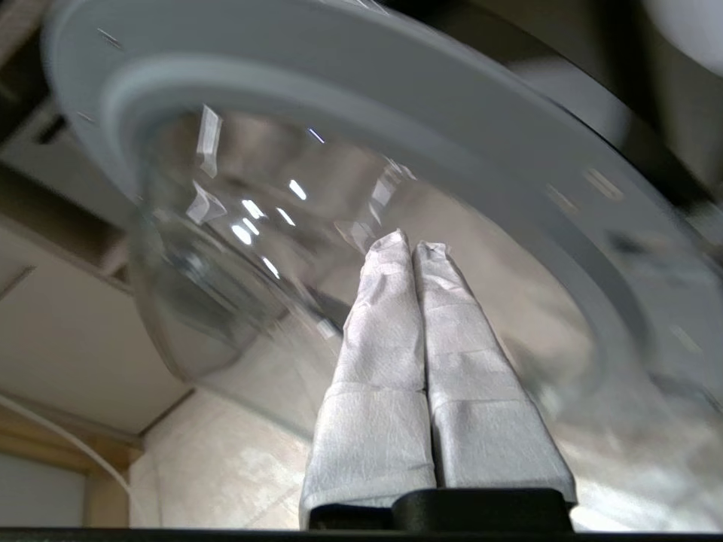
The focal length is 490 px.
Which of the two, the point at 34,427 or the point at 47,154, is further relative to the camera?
the point at 34,427

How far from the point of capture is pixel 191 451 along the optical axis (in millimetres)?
1276

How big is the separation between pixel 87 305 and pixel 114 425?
1.451 feet

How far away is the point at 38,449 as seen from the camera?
1222 millimetres

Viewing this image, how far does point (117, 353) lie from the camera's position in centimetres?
120.5

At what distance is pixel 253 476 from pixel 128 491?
45.7cm

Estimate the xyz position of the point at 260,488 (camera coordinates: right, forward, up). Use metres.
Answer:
(-0.231, 1.096, -0.494)

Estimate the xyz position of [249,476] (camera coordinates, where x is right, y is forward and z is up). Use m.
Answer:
(-0.262, 1.129, -0.480)

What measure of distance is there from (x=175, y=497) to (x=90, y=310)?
1.700ft

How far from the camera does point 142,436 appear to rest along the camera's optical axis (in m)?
1.408

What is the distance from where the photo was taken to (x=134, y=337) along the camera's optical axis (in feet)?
3.908

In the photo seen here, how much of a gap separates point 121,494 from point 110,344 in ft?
1.487

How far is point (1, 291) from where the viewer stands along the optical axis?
1.017m

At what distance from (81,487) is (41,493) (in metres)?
0.109

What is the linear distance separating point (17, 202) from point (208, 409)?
2.218ft

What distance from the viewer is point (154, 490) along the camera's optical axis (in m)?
1.274

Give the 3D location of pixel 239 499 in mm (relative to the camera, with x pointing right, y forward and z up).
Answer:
(-281, 1110, -526)

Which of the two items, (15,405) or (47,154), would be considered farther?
(15,405)

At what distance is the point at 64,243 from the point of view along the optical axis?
1016 millimetres

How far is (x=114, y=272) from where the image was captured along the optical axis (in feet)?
3.492
